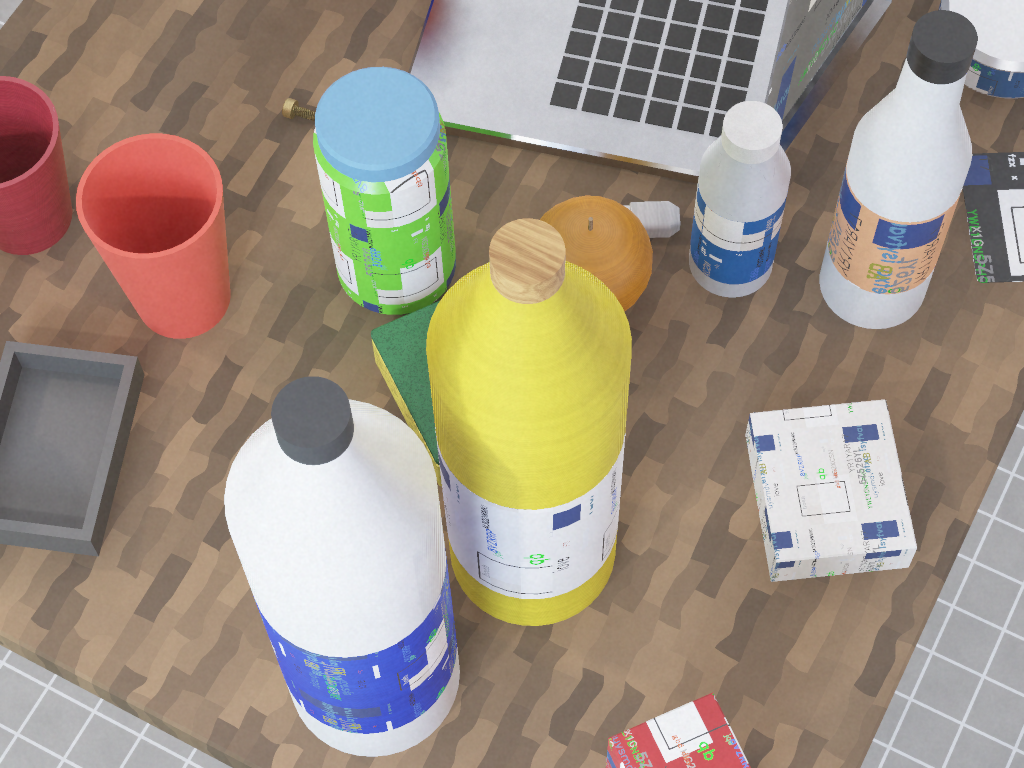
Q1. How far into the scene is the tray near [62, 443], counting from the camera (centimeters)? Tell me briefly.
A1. It's 109.1 centimetres away.

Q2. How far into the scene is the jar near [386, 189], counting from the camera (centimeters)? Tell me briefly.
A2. It's 100.6 centimetres away.

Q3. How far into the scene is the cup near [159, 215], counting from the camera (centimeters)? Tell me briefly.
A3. It's 110.6 centimetres away.

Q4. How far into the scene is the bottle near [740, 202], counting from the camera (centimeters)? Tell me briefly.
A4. It's 104.1 centimetres away.

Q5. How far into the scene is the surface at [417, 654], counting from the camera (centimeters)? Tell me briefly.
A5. It's 90.7 centimetres away.

